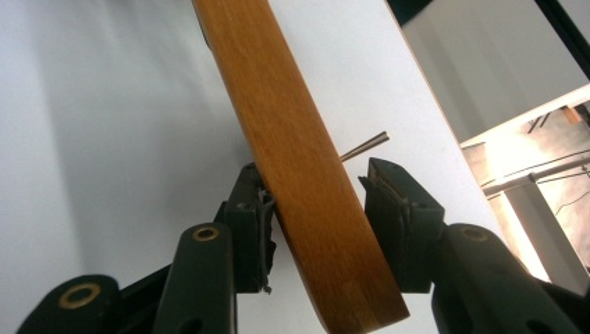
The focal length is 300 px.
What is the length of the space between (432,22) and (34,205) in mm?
1964

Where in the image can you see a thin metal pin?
[365, 145]

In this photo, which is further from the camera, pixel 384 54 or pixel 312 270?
pixel 384 54

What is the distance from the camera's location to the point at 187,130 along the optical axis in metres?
0.19

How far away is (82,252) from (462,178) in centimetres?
42.0

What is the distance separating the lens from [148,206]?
16.2 centimetres

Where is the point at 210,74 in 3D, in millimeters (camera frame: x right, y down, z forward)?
(-61, -68, 222)

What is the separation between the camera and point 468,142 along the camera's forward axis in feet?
5.64

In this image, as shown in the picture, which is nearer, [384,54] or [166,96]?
[166,96]

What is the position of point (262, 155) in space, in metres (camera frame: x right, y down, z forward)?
(-0.009, -0.003, 0.088)

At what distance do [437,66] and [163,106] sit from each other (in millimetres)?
1810

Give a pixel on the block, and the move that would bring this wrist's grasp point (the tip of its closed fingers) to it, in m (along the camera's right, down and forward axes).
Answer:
[306,173], offset (-0.005, -0.005, -0.026)

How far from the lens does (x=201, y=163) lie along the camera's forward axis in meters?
0.19

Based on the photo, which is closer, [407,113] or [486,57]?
[407,113]

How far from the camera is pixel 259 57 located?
9.4 cm

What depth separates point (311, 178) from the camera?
86 mm

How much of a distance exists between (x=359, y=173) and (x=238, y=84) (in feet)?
0.67

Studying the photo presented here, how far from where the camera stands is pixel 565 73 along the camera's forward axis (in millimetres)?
1276

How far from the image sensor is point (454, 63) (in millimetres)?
1616
